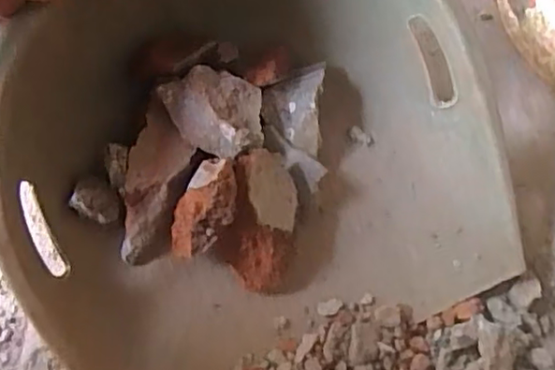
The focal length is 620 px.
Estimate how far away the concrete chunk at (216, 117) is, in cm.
56.0
